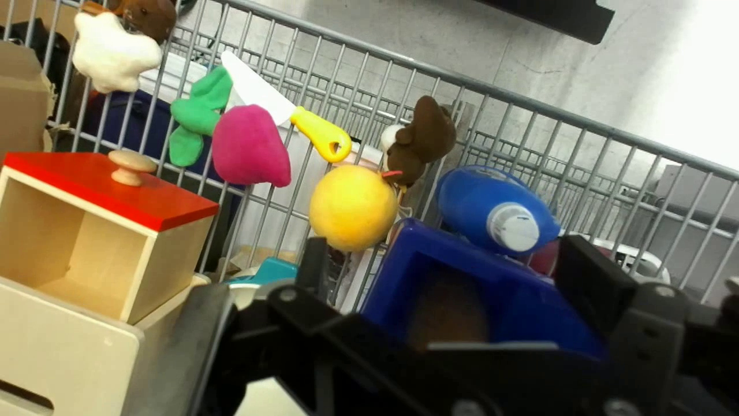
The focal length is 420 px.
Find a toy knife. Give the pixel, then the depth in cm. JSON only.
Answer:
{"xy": [320, 135], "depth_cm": 33.5}

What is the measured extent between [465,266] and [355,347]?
0.142m

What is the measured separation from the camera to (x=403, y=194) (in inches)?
12.67

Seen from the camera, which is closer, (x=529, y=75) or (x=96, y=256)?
(x=96, y=256)

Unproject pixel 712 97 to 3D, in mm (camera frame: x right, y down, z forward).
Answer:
(799, -257, 987)

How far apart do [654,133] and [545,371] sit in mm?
1145

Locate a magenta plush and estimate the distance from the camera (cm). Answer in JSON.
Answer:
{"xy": [249, 144], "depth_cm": 31.4}

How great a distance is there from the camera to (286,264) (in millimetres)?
321

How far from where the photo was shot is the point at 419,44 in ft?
3.375

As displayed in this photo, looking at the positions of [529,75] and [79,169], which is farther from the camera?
[529,75]

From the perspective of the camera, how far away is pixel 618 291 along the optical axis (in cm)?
12.5

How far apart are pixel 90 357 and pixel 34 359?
0.041 meters

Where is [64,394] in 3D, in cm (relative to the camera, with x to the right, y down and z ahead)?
(-20.5, 12.6, 28.6)

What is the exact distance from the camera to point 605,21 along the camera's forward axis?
0.893 m

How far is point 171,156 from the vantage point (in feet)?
1.174

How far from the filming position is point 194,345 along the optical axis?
9.3 centimetres

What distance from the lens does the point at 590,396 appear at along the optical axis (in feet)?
0.240

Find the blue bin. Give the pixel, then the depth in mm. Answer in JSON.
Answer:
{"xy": [441, 239], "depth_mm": 219}

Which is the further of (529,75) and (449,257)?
(529,75)

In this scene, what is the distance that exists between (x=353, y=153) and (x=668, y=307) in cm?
26.5
